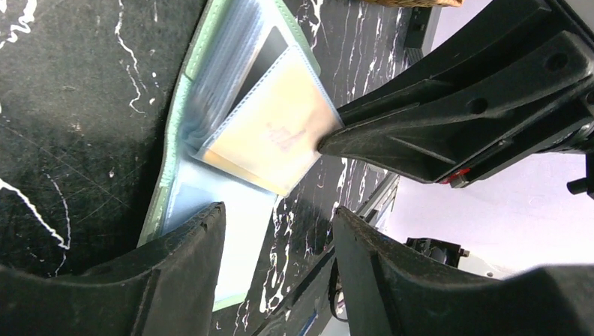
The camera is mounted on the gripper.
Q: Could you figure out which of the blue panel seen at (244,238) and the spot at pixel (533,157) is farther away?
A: the spot at pixel (533,157)
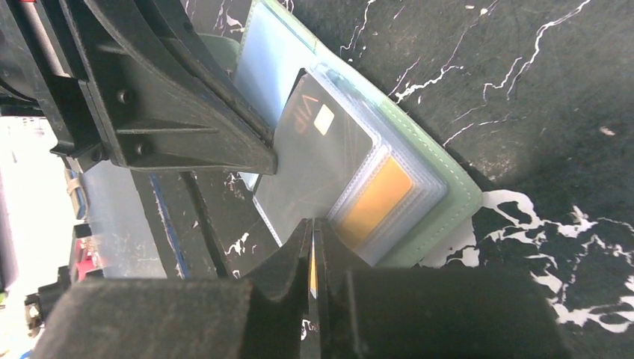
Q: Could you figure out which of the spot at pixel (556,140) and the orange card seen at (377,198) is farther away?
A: the orange card seen at (377,198)
